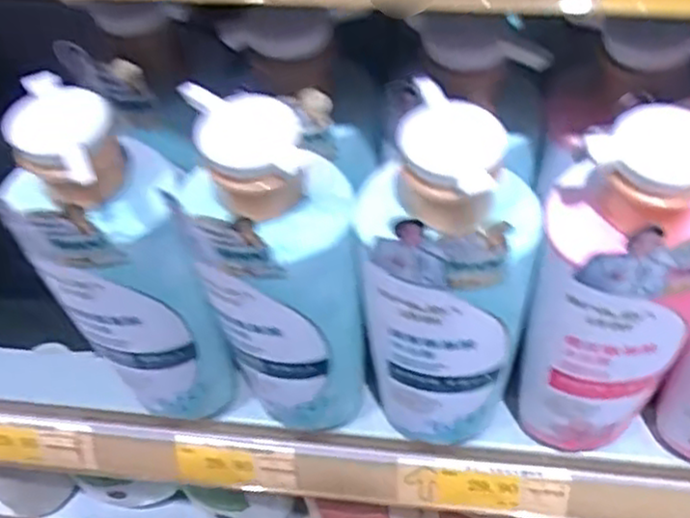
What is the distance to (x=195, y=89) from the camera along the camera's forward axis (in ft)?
1.07

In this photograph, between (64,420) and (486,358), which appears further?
(64,420)

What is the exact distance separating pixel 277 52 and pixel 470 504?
30.9 cm

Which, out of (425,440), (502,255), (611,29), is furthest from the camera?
(425,440)

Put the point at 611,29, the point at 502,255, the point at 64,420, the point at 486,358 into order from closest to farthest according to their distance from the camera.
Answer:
the point at 502,255 → the point at 611,29 → the point at 486,358 → the point at 64,420

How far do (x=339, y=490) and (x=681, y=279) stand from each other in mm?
279

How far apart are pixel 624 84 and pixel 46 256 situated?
0.922ft

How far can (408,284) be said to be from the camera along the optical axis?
322 mm

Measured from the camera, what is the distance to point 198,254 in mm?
335

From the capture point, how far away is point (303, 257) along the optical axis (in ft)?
1.06

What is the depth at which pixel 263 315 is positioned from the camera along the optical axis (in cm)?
35.8

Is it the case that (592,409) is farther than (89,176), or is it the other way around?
(592,409)

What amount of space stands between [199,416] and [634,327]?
0.28m

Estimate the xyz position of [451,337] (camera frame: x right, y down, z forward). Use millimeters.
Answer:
(51, 37, 350)

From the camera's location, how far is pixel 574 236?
315mm

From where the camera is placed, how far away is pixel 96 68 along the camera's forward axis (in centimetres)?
38.2

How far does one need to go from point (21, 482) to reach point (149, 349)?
461mm

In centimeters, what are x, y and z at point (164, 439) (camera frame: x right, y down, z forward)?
(-12.1, 12.1, 49.8)

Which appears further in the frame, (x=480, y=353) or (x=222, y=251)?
(x=480, y=353)

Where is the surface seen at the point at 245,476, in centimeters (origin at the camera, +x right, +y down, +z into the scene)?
(-6.6, 14.5, 49.3)

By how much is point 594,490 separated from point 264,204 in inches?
11.23

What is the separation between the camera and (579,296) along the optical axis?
32.1 cm

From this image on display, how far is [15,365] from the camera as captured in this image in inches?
21.30
